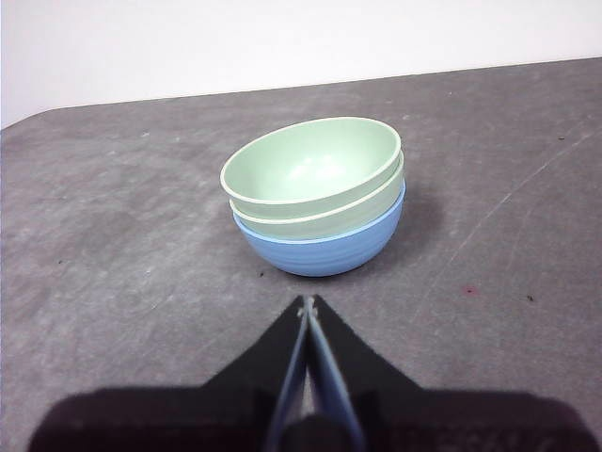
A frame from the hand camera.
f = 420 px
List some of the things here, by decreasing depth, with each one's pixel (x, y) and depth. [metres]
light green bowl: [316, 167], 0.390 m
blue bowl: [343, 252], 0.290 m
light green bowl: [362, 211], 0.275 m

